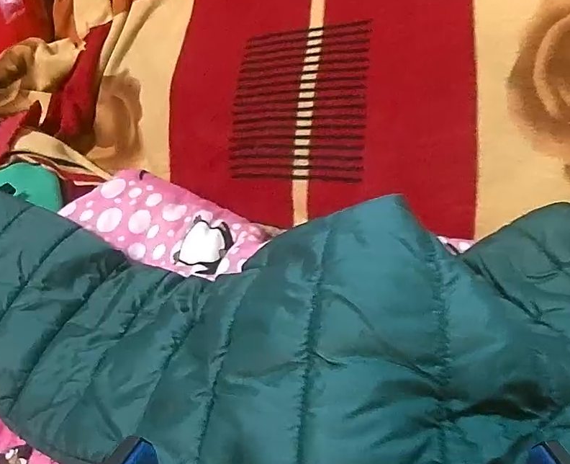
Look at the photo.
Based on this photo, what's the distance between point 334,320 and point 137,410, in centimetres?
approx. 10.3 cm

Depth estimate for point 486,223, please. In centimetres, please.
approx. 28.9 cm

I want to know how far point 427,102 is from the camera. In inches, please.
approx. 12.0 in

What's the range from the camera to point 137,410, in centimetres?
approx. 18.9 cm

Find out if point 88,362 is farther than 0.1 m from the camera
yes

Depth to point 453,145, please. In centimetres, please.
approx. 29.7 cm

